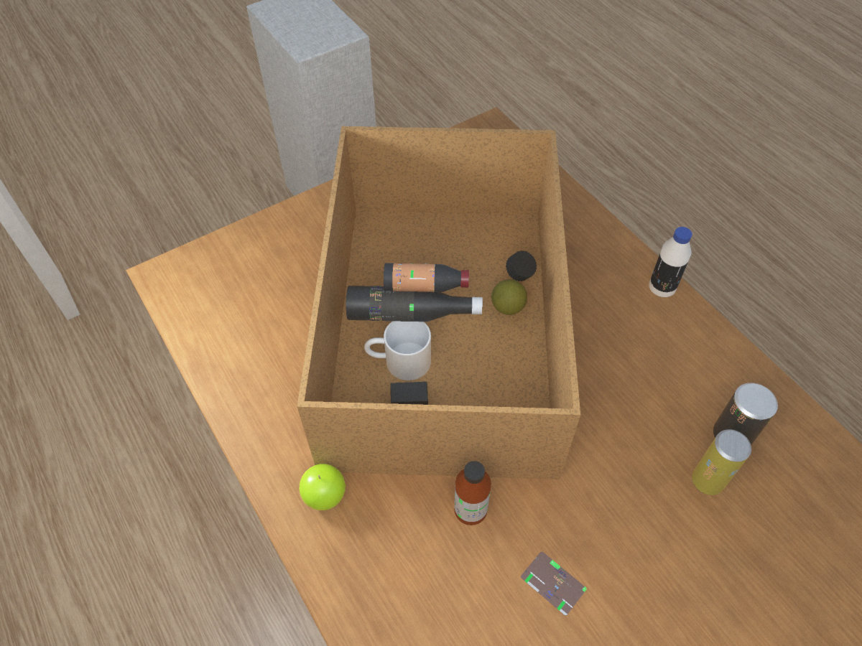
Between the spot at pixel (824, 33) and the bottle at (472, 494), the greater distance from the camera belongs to the spot at pixel (824, 33).
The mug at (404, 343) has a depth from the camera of 1.39 m.
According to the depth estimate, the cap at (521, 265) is 1.39 m from the camera.
